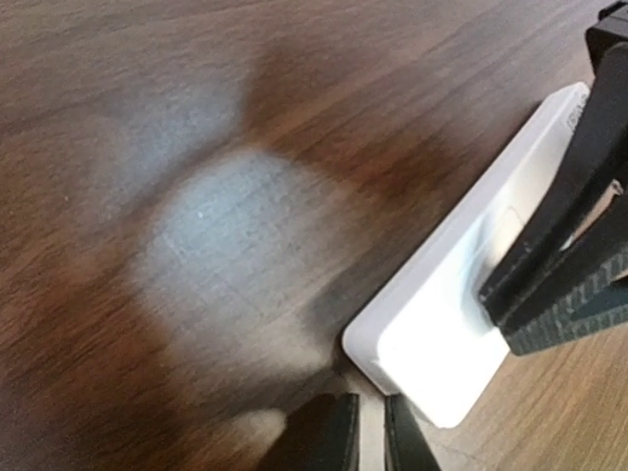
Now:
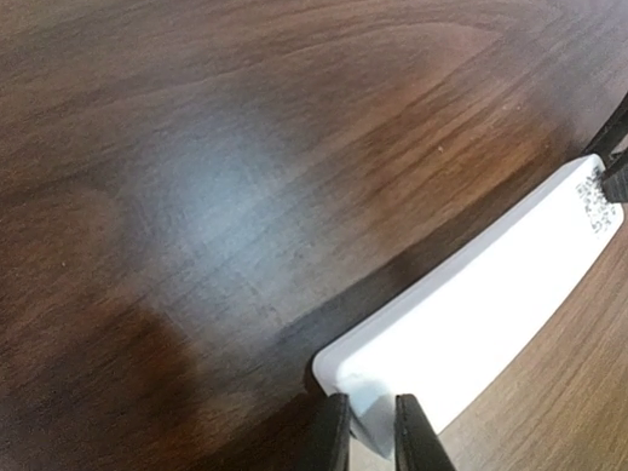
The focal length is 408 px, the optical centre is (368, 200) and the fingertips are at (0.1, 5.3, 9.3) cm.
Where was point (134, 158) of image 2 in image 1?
[150, 84]
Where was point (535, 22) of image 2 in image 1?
out of view
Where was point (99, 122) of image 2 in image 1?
[111, 48]
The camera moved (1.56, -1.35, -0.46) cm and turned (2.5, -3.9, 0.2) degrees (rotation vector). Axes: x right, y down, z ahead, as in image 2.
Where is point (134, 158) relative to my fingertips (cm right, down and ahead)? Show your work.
Match in image 1: (150, 84)
Lens distortion: noticeable, but triangulation still works here
Without the rotation = (150, 84) rotated by (-2.5, 3.9, -0.2) degrees = (186, 107)
Disparity in x = 186 - 134 = 52 px
Pixels from centre = 186 - 368 = -182 px
Depth = (focal length * move right - pixels from centre * move ahead) / disparity = (408 * 1.56 - (-182) * (-0.46)) / 52 = (636.48 - 83.72) / 52 = 552.76 / 52 = 10.6 cm
Right of the camera: about -6.9 cm
Down from the camera: about -1.2 cm
From the fingertips = (right, down, depth) - fingertips = (-6.9, -1.2, 10.6) - (0.1, 5.3, 9.3) = (-7.0, -6.5, 1.3) cm
Between the fingers? no
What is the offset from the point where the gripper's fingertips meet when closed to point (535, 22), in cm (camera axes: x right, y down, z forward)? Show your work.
Match in image 1: out of view, so can't triangulate
Depth: about 20.5 cm
Right of the camera: about 9.6 cm
Down from the camera: about -10.2 cm
From the fingertips = (right, down, depth) - fingertips = (9.6, -10.2, 20.5) - (0.1, 5.3, 9.3) = (9.5, -15.5, 11.2) cm
Between the fingers? no
